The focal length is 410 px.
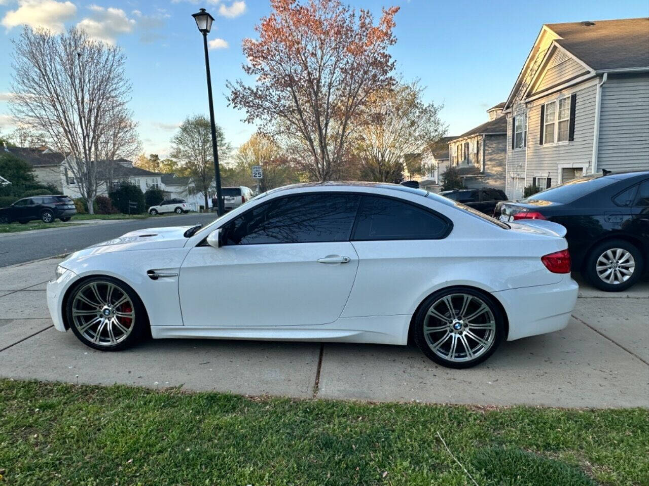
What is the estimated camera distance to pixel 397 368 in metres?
3.47

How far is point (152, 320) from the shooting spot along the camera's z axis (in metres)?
3.66

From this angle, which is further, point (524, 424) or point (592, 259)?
point (592, 259)

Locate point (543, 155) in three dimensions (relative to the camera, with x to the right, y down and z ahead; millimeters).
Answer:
(8913, -3563, 16594)

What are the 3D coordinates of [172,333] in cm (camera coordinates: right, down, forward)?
(-138, 82, 368)

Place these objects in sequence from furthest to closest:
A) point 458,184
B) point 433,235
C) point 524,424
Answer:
point 458,184 → point 433,235 → point 524,424

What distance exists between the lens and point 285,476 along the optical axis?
2.17 metres

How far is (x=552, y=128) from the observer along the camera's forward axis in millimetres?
16141

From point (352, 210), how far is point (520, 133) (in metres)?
18.5

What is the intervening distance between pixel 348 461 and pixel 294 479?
1.04ft

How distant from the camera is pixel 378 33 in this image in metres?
16.1

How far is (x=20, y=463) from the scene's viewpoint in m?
2.28

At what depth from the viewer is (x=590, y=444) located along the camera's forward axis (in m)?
2.41

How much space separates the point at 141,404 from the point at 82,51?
32078mm

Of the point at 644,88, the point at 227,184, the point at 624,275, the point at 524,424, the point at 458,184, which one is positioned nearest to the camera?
the point at 524,424

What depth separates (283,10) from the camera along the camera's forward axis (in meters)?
15.6

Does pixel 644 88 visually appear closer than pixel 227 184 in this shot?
Yes

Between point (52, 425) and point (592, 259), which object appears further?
point (592, 259)

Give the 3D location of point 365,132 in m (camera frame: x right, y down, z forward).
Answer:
(2.25, -6.08, 22.47)

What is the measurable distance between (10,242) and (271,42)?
11.4m

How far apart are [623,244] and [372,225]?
4.22m

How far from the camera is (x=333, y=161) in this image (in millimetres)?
18719

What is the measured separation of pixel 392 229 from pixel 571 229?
11.6 feet
